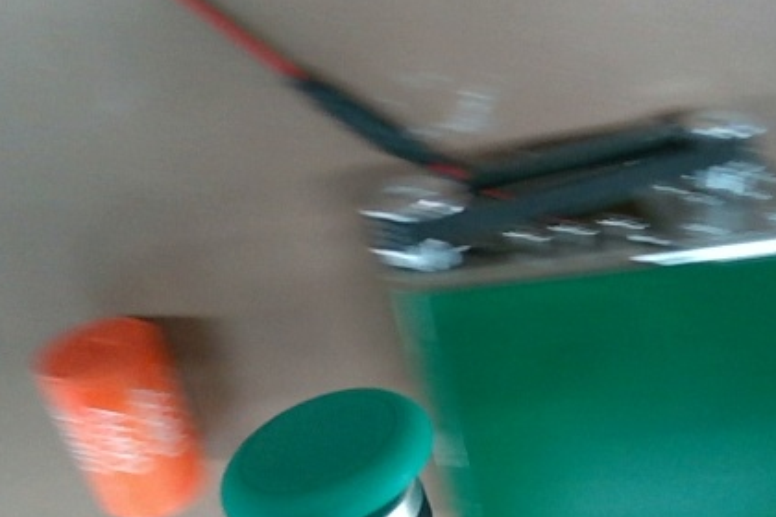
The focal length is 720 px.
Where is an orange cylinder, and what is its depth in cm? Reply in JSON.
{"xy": [106, 377], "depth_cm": 28.3}
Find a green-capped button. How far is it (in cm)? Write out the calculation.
Pixel: (340, 455)
Endpoints: (223, 501), (429, 426)
Size in pixels = √((429 − 223)² + (501 − 426)²) = 219 px
Actual size ≈ 3.9 cm
Depth = focal length × actual size / size in pixels = 720 × 3.9 / 219 = 12.8 cm
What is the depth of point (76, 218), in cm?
28.9
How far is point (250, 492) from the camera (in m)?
0.124
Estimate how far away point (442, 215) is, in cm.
21.2
